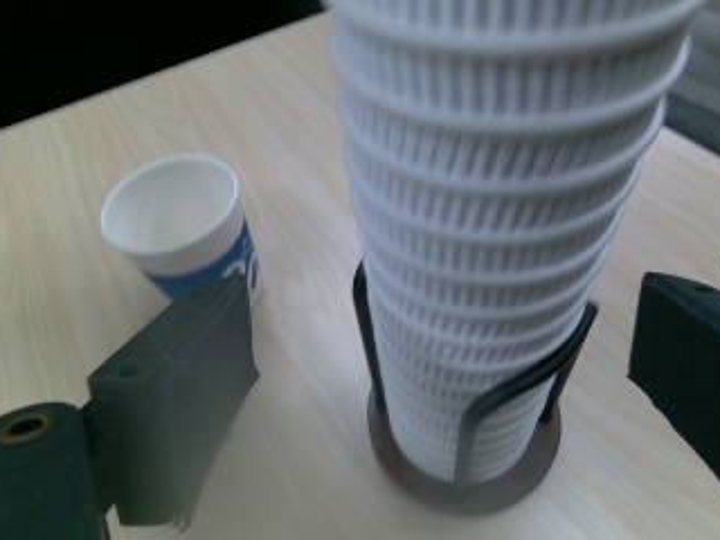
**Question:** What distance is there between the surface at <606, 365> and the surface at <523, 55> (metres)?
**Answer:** Approximately 0.25m.

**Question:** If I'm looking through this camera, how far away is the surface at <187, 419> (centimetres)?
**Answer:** Approximately 7cm.

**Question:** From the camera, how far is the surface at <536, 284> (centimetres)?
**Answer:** Approximately 12cm.

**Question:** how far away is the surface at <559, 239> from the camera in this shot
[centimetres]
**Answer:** Approximately 11cm.

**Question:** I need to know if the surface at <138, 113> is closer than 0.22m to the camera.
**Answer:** No.

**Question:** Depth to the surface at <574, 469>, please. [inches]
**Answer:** Approximately 10in.

